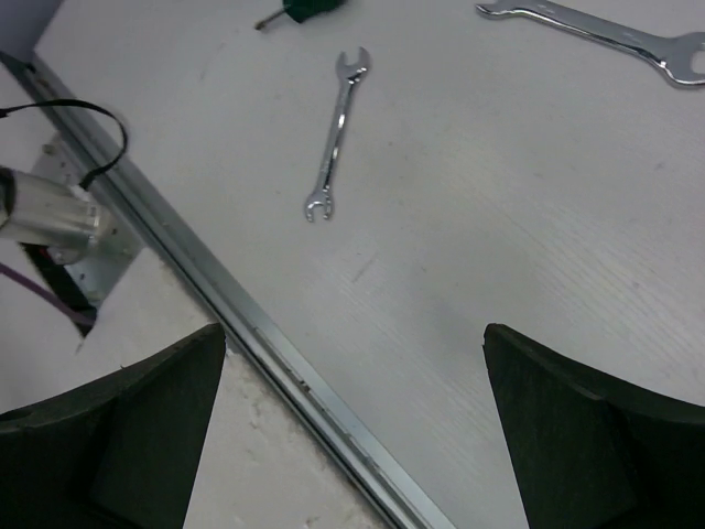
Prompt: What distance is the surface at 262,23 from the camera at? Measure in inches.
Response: 15.5

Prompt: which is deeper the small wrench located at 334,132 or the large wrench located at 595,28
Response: small wrench

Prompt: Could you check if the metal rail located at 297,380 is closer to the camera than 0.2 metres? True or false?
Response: false

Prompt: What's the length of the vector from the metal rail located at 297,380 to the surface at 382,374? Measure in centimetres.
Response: 7.1

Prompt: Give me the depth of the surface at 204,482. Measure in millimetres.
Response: 356

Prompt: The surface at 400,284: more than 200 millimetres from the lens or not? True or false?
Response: true

